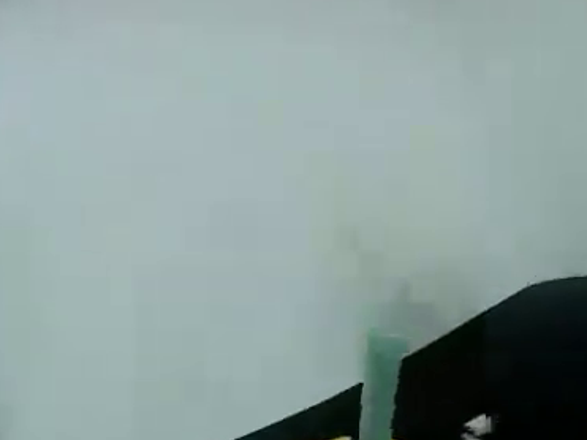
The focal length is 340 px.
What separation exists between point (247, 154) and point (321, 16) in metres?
0.400

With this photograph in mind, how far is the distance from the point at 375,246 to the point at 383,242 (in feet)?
0.057

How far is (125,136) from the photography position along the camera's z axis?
0.503m

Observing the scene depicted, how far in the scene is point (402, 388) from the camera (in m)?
0.409

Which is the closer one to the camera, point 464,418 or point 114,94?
point 464,418

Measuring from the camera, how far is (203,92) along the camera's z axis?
1.825 ft

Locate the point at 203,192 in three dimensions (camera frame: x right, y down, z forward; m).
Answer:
(-0.144, -0.047, 0.520)

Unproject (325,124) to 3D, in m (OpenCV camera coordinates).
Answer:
(0.052, -0.179, 0.606)

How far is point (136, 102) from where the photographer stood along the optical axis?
52.0cm

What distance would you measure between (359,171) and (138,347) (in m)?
0.475

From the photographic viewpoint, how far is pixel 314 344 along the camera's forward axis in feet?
1.675

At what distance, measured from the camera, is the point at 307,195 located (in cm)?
56.5

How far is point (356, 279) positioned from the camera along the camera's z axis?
21.82 inches

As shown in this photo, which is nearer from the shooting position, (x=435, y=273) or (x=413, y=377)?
(x=413, y=377)

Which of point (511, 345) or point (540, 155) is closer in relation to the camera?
point (511, 345)

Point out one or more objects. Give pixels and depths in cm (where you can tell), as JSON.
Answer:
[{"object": "white wall", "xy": [249, 151], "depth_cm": 55.5}, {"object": "black tabletop", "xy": [573, 356], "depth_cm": 26.4}, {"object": "pale green broom handle", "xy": [380, 377]}]

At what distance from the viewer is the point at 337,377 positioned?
0.505 meters

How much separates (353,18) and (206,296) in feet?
2.251
